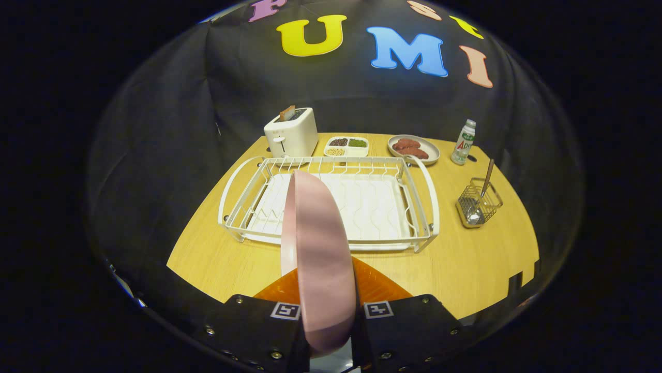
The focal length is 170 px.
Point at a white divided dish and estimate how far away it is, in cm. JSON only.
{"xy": [346, 146], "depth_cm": 60.0}
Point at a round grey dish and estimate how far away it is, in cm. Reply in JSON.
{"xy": [414, 148], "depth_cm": 55.5}
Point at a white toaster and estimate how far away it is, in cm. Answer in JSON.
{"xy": [291, 135], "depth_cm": 45.1}
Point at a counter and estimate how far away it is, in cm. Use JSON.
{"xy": [465, 264], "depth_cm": 25.0}
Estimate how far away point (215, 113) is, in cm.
69.5
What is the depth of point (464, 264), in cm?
25.0
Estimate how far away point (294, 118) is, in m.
0.488
